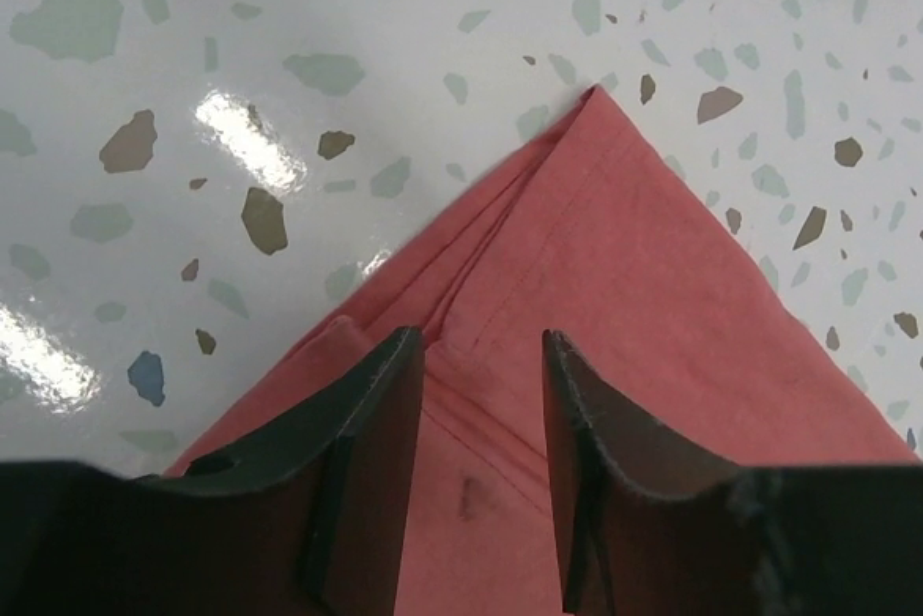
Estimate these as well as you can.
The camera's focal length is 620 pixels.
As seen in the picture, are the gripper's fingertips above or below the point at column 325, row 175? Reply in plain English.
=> The gripper's fingertips appear below the point at column 325, row 175 in the picture.
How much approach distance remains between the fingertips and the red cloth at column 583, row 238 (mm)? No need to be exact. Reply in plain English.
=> 75 millimeters.
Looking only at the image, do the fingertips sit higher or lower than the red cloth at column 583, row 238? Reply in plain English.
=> In the image, the fingertips appear lower than the red cloth at column 583, row 238.
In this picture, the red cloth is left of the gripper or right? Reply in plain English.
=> Confirmed: right.
